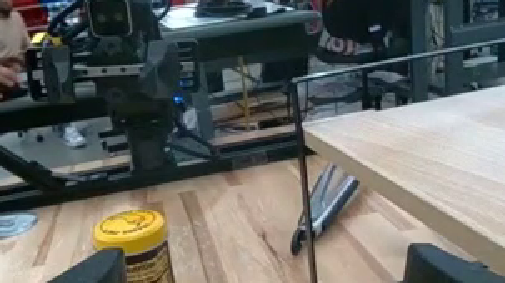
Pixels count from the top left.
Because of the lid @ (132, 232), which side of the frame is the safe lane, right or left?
Right

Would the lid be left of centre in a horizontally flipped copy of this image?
No

